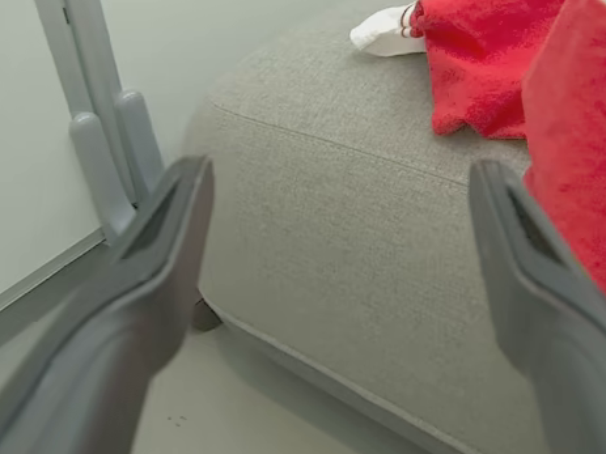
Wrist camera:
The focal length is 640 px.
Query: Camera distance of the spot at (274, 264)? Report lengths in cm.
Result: Estimated at 53 cm.
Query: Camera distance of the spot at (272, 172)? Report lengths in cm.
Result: Estimated at 50 cm.
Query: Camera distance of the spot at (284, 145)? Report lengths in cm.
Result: Estimated at 49 cm.
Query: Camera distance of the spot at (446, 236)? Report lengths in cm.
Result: Estimated at 42 cm.
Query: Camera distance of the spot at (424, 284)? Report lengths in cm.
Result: Estimated at 43 cm.
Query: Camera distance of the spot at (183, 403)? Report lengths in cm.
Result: Estimated at 69 cm.
